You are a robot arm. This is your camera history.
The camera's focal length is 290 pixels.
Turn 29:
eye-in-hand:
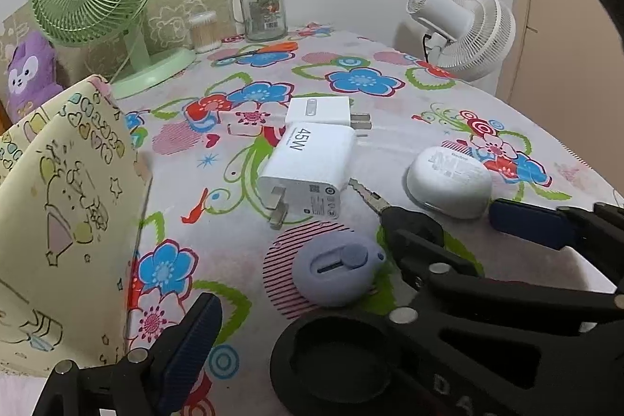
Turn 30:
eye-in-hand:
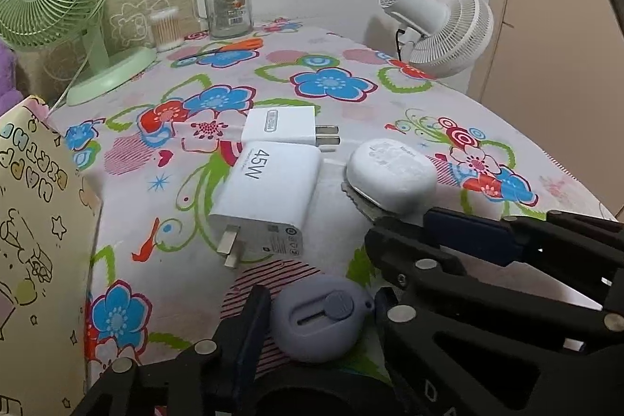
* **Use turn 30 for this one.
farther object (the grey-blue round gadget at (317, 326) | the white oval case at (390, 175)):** The white oval case
